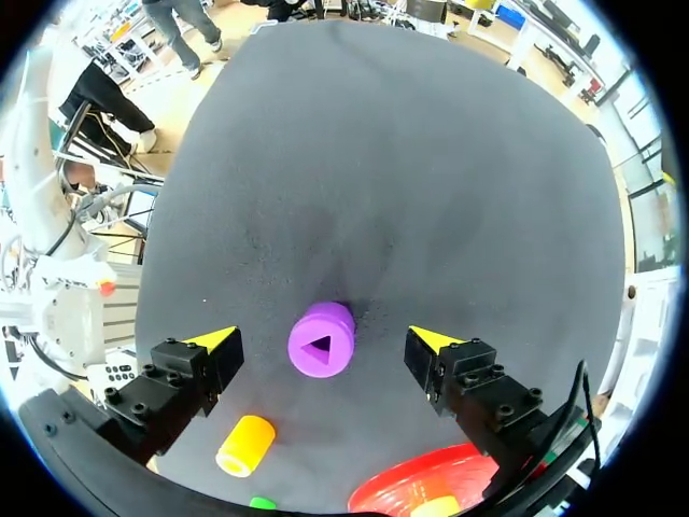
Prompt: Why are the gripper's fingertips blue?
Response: They're yellow, not blue.

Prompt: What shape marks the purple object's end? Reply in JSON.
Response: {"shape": "triangle"}

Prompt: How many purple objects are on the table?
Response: There is one purple object on the table.

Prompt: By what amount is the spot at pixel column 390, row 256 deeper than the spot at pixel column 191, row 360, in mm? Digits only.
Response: 82

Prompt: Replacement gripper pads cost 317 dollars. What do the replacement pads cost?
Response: 317 dollars

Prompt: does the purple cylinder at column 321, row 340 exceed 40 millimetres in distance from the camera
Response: yes

